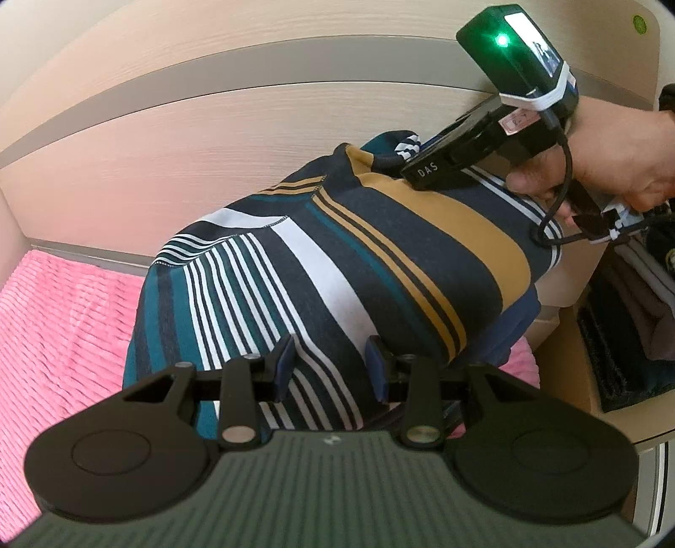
<question>i need the depth for point <333, 60>
(Unit: mm) Roughly is fine.</question>
<answer>roughly 239 mm</answer>
<question>which is nearer, point <525, 158> or point <86, 307></question>
<answer>point <525, 158></answer>
<question>Please tell me whether point <211, 58> or point <422, 41> is farther from the camera.</question>
<answer>point <211, 58></answer>
